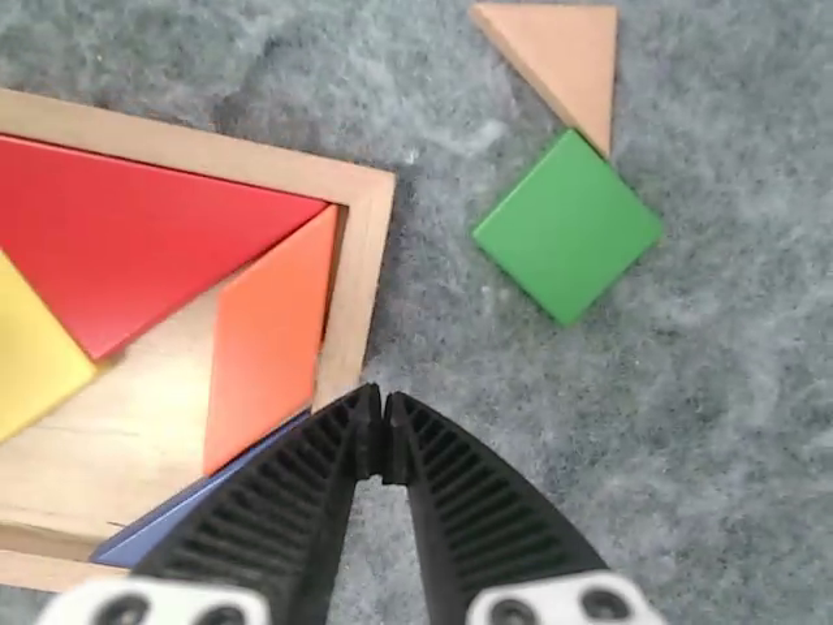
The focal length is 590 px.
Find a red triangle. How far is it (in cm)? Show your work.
Position in the image: (117, 240)
Opposite edges: (127, 342), (163, 168)
Size in pixels = sqrt((163 - 127)^2 + (342 - 168)^2) = 178 px
Actual size: about 4.3 cm
Depth = focal length * actual size / size in pixels = 590 * 4.3 / 178 = 14.3 cm
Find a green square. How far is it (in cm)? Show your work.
Position in the image: (570, 227)
Opposite edges: (516, 280), (619, 178)
Size in pixels = sqrt((619 - 516)^2 + (280 - 178)^2) = 145 px
Actual size: about 3.6 cm
Depth = focal length * actual size / size in pixels = 590 * 3.6 / 145 = 14.6 cm
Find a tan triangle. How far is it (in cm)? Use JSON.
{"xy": [560, 46], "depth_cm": 14.2}
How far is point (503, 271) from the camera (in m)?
0.16
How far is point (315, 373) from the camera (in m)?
0.15
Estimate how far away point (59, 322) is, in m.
0.14
